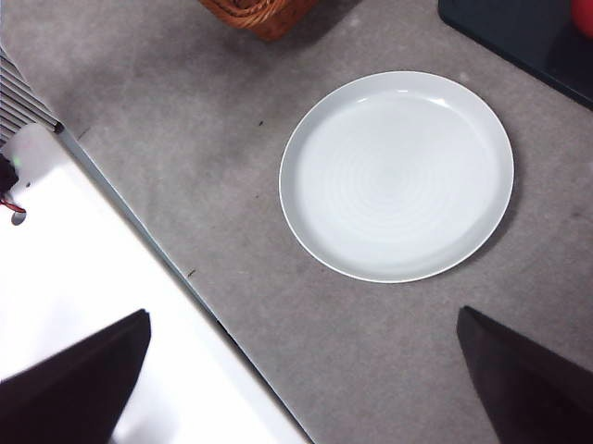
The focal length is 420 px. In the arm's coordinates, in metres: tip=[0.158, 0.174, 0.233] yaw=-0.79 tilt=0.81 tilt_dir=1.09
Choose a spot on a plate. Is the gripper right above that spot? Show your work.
Plate: at (396, 168)
Going straight down, the gripper lands at: (389, 365)
Gap right in the image ≈ 0.018 m
Gap up in the image ≈ 0.156 m
Image right, in the arm's axes = (cos(yaw), sin(yaw)) = (cos(-0.79), sin(-0.79)) = (0.704, -0.710)
Image up, in the arm's axes = (-sin(yaw), cos(yaw)) = (0.710, 0.704)
Move = gap right * image right + gap up * image up = 0.018 * (0.704, -0.710) + 0.156 * (0.710, 0.704) = (0.123, 0.097) m
Target = tip + move = (0.158, 0.174) + (0.123, 0.097) = (0.281, 0.271) m
Distance to move = sqrt(0.123^2 + 0.097^2) = 0.157 m
Lined up (within 0.02 m)? 0.157 >= 0.02, so no
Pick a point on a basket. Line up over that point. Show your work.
Basket: at (271, 18)
Going straight down, the gripper lands at: (389, 365)
Gap right in the image ≈ -0.083 m
Gap up in the image ≈ 0.309 m
Image right, in the arm's axes = (cos(yaw), sin(yaw)) = (cos(-0.79), sin(-0.79)) = (0.704, -0.710)
Image up, in the arm's axes = (-sin(yaw), cos(yaw)) = (0.710, 0.704)
Move = gap right * image right + gap up * image up = -0.083 * (0.704, -0.710) + 0.309 * (0.710, 0.704) = (0.161, 0.276) m
Target = tip + move = (0.158, 0.174) + (0.161, 0.276) = (0.319, 0.450) m
Distance to move = sqrt(0.161^2 + 0.276^2) = 0.320 m
Lined up already (within 0.02 m)? 0.320 >= 0.02, so no
